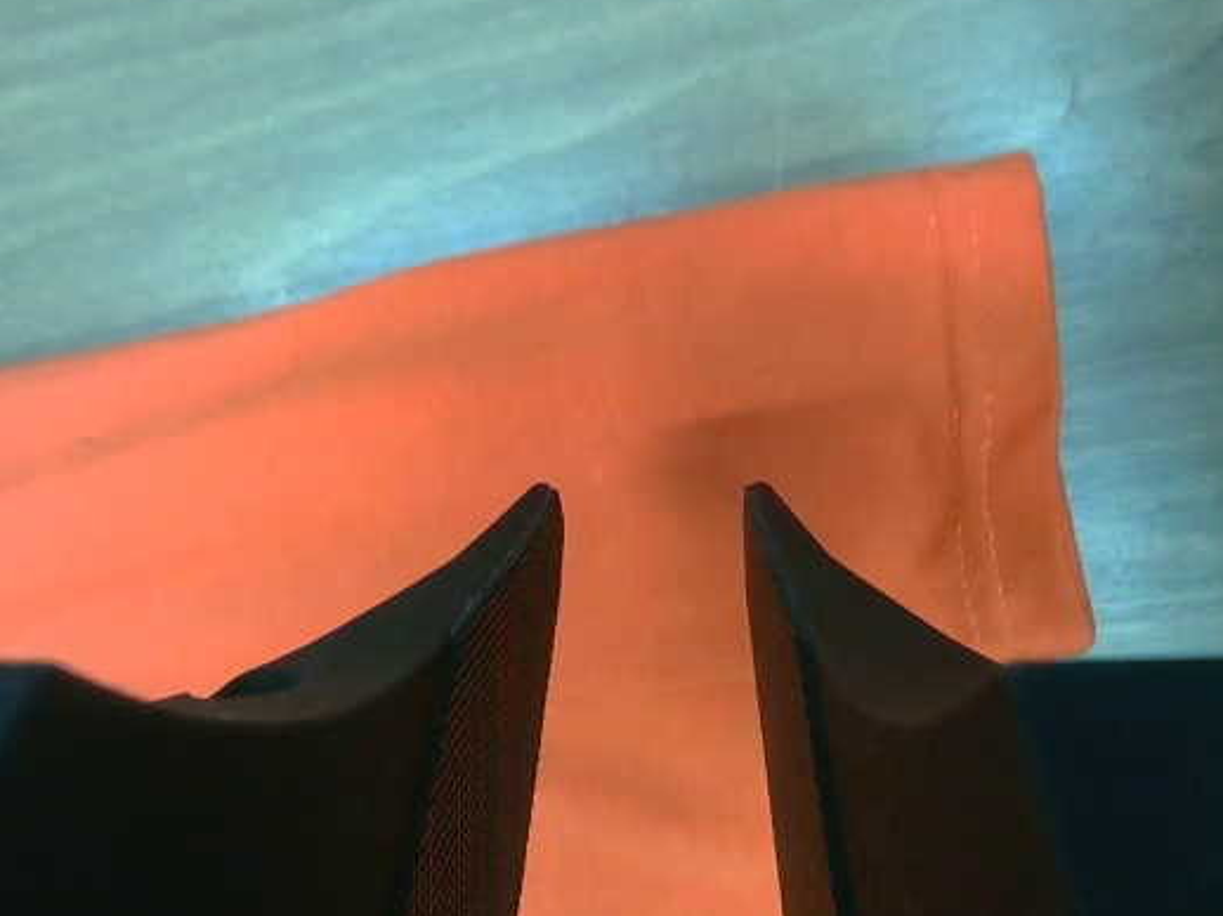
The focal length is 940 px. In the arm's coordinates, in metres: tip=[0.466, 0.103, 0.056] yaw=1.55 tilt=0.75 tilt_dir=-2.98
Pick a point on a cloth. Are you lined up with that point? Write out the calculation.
Cloth: pixel (154, 515)
Where the gripper would land, going straight down: (684, 462)
Error right in the image ~ -0.118 m
Error up in the image ~ -0.014 m
Image right, in the arm's axes = (cos(yaw), sin(yaw)) = (cos(1.55), sin(1.55)) = (0.021, 1.000)
Image up, in the arm's axes = (-sin(yaw), cos(yaw)) = (-1.000, 0.021)
Move = error right * image right + error up * image up = -0.118 * (0.021, 1.000) + (-0.014) * (-1.000, 0.021) = (0.012, -0.118) m
Goal = tip + move = (0.466, 0.103) + (0.012, -0.118) = (0.478, -0.015) m
Length of the move = sqrt(0.012**2 + (-0.118)**2) = 0.119 m
Lined up (within 0.02 m)? 0.119 >= 0.02, so no
